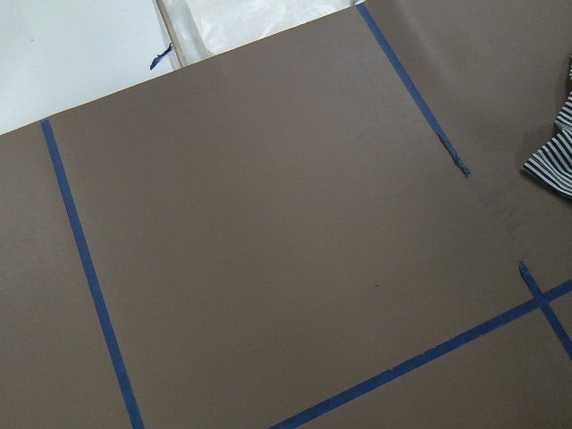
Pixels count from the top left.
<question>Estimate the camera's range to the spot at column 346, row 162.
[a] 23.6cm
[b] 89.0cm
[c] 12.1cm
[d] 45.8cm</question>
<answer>[d]</answer>
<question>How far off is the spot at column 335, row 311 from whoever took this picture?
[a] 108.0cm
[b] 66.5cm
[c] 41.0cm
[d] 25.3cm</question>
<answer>[c]</answer>
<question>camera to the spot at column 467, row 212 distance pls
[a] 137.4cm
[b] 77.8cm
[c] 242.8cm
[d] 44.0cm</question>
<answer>[d]</answer>
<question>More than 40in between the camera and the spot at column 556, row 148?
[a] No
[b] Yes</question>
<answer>[a]</answer>
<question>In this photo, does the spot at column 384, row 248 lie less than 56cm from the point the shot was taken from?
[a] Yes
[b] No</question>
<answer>[a]</answer>
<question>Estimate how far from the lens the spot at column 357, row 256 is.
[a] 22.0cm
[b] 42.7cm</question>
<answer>[b]</answer>
